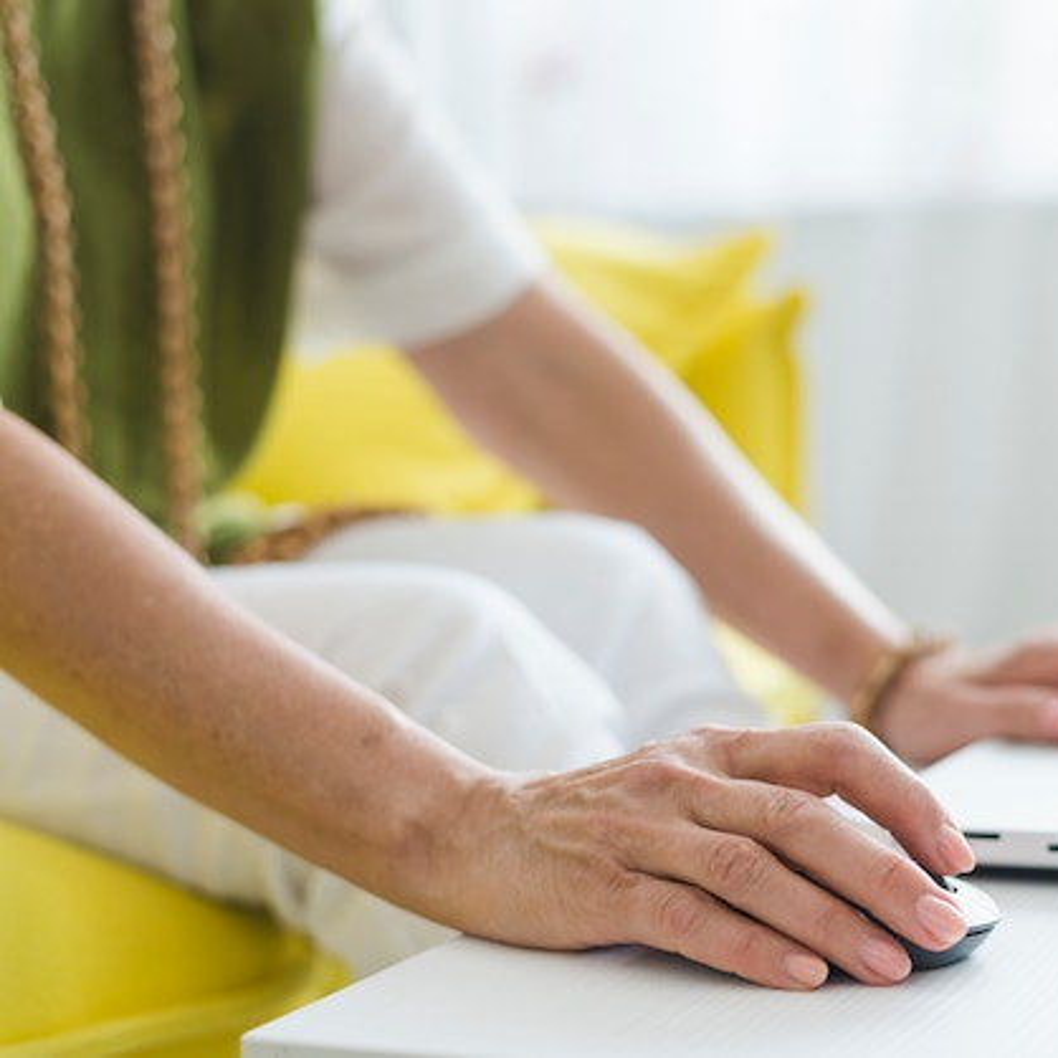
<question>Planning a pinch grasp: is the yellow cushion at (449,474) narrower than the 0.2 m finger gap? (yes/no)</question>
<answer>no</answer>
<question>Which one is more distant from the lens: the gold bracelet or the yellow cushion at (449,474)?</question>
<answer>the yellow cushion</answer>
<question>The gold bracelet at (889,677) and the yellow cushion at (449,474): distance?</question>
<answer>approx. 0.98 m</answer>
